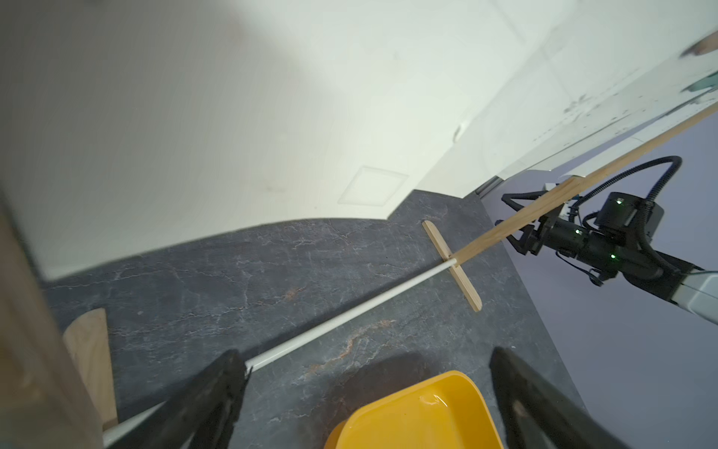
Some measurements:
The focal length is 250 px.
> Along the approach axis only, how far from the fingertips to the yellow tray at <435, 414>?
16cm
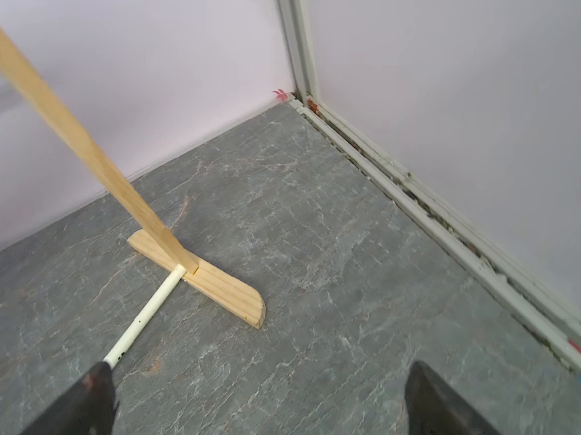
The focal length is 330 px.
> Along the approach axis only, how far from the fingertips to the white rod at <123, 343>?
18cm
